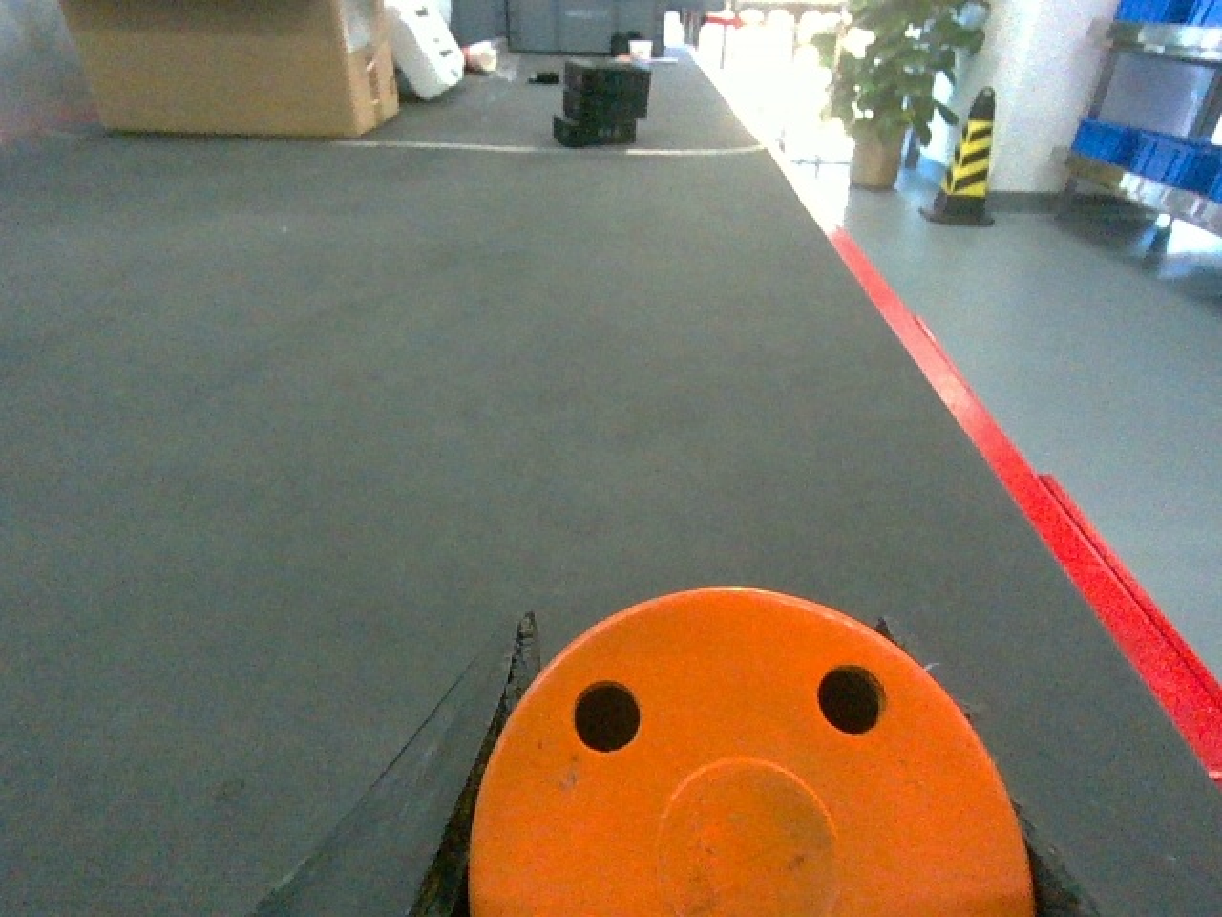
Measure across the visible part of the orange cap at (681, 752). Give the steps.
Real size ≈ 4.3 cm
Edge pixels: (491, 752), (988, 752)
Apparent size = 988 - 491 = 497 px
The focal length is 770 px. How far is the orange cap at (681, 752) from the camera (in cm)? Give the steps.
Depth = focal length · real size / apparent size = 770 · 4.3 / 497 = 6.7 cm
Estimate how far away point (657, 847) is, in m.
0.064
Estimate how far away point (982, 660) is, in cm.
36.7
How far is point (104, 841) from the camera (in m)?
0.282
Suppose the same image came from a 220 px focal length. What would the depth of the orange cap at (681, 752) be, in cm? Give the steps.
Depth = focal length · real size / apparent size = 220 · 4.3 / 497 = 1.9 cm
